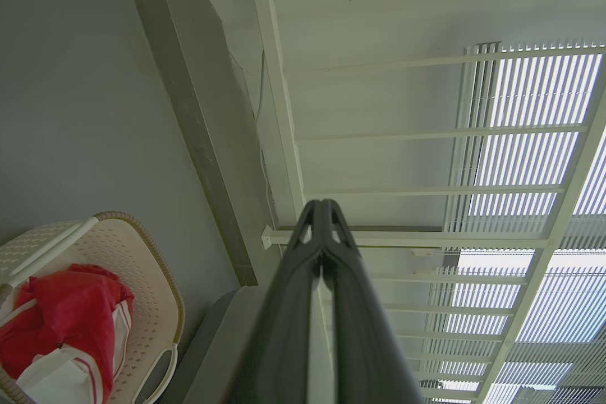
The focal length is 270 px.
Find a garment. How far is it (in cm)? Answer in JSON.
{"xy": [70, 315], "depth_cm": 37.0}
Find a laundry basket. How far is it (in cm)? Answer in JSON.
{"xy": [105, 240], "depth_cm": 42.6}
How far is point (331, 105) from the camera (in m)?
0.89
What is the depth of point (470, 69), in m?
0.77
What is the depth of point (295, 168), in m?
0.87
